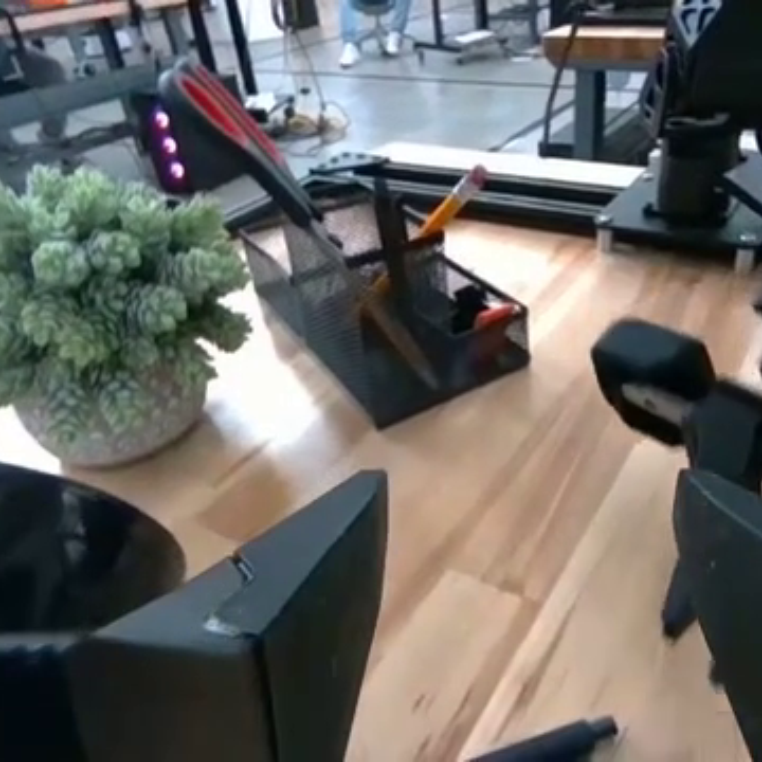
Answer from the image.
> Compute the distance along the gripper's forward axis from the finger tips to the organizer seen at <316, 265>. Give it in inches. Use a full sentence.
The approach depth from the fingertips to the organizer seen at <316, 265> is about 10.7 in.
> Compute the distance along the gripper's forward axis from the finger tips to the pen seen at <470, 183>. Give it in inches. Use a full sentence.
The approach depth from the fingertips to the pen seen at <470, 183> is about 9.7 in.
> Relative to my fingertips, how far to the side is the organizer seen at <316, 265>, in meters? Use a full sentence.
The left-right offset of the organizer seen at <316, 265> with respect to the end effector is 0.100 m left.
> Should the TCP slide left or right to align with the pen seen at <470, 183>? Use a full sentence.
The side of the gripper that the pen seen at <470, 183> is on is the left.
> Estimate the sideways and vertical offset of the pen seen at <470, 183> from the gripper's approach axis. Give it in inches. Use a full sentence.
The in-plane displacement from the gripper axis to the pen seen at <470, 183> amounts to 0.7 in left and 1.4 in up.
